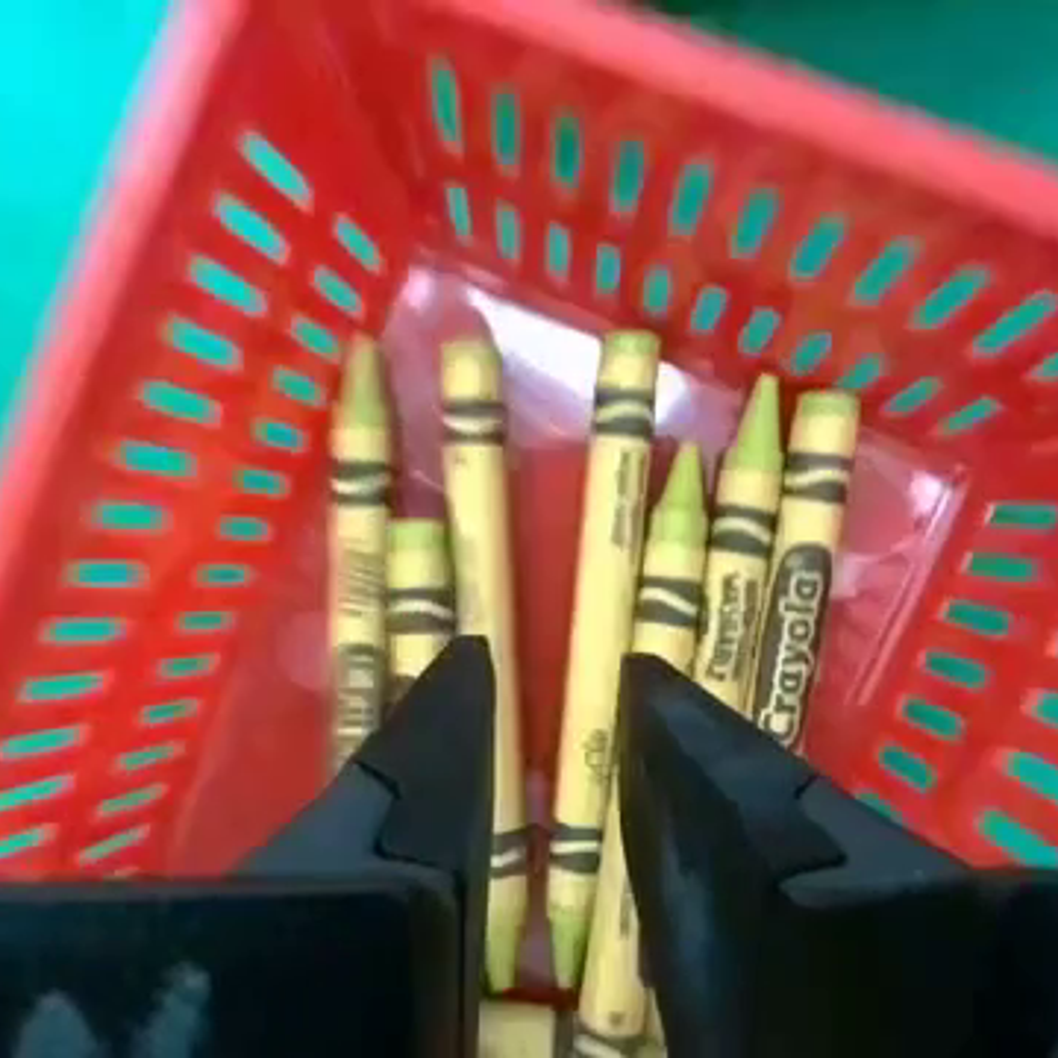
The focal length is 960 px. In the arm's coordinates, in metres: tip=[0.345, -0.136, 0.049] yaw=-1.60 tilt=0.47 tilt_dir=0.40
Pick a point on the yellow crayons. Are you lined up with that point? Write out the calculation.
Yellow crayons: pixel (624, 559)
Going straight down, the gripper lands at: (582, 672)
Gap right in the picture ~ 0.007 m
Gap up in the picture ~ 0.016 m
Picture right, in the arm's axes = (cos(yaw), sin(yaw)) = (cos(-1.60), sin(-1.60)) = (-0.029, -1.000)
Picture up, in the arm's axes = (-sin(yaw), cos(yaw)) = (1.000, -0.029)
Move = gap right * picture right + gap up * picture up = 0.007 * (-0.029, -1.000) + 0.016 * (1.000, -0.029) = (0.016, -0.007) m
New position = tip + move = (0.345, -0.136) + (0.016, -0.007) = (0.361, -0.143) m
Length of the move = sqrt(0.016**2 + (-0.007)**2) = 0.017 m
Lined up (within 0.02 m)? 0.017 < 0.02, so yes
